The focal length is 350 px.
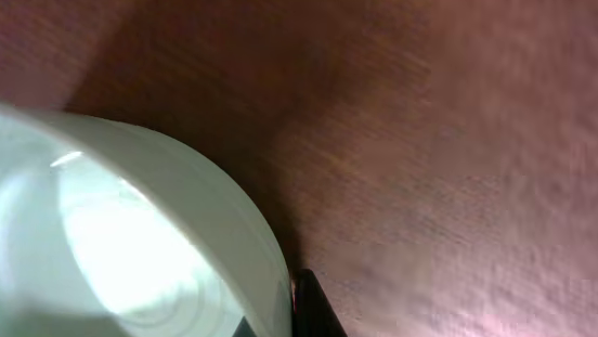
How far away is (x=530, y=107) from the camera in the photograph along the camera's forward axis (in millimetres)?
84

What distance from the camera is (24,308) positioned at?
0.111 m

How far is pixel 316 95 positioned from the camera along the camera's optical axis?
90 millimetres

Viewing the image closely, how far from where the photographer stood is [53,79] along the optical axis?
0.320ft

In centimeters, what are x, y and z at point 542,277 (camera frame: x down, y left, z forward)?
(2.9, -6.6, 9.5)

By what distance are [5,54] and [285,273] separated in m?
0.101

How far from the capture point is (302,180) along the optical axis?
0.096 meters

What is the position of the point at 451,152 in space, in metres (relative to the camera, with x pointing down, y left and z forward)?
(-0.004, -0.039, 0.089)

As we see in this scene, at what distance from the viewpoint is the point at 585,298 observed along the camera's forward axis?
95mm

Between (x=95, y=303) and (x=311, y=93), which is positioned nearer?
(x=311, y=93)

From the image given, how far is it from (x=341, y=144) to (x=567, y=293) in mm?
73

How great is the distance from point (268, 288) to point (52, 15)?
0.092 metres

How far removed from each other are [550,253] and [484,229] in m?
0.018

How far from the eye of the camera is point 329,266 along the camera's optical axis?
0.336 feet

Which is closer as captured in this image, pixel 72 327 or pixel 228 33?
pixel 228 33

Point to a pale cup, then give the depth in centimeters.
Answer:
[108,228], 10.3 centimeters

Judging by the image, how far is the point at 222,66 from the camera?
0.091 metres
